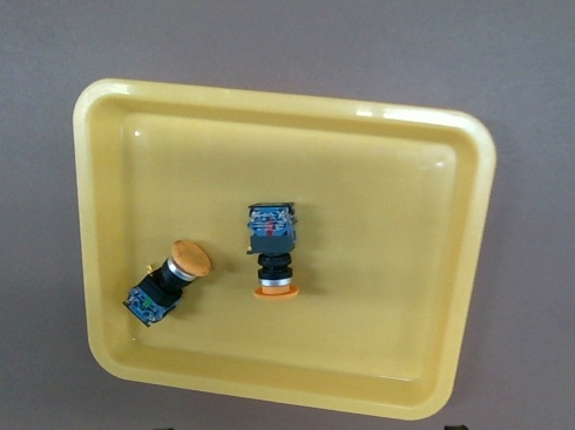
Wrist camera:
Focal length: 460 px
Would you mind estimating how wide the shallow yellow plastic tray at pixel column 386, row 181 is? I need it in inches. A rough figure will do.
13 in

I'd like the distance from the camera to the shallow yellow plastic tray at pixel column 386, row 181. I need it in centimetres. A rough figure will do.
37 cm

